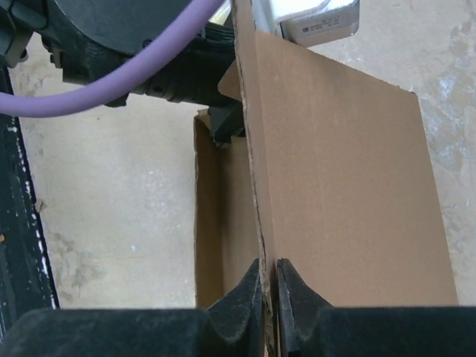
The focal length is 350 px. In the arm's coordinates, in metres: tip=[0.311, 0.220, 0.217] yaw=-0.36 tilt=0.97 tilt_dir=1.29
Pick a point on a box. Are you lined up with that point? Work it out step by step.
Box: pixel (316, 193)
Where the gripper would land if lowered straight down: (297, 250)
Error right in the image: about 0.019 m
Error up in the image: about 0.031 m
Image right, in the arm's axes = (cos(yaw), sin(yaw)) = (cos(-0.36), sin(-0.36)) = (0.936, -0.352)
Image up, in the arm's axes = (-sin(yaw), cos(yaw)) = (0.352, 0.936)
Move = error right * image right + error up * image up = 0.019 * (0.936, -0.352) + 0.031 * (0.352, 0.936) = (0.029, 0.022) m
Target = tip + move = (0.311, 0.220) + (0.029, 0.022) = (0.340, 0.242) m
Length of the move = sqrt(0.029^2 + 0.022^2) = 0.036 m
Lined up (within 0.02 m)? 0.036 >= 0.02, so no
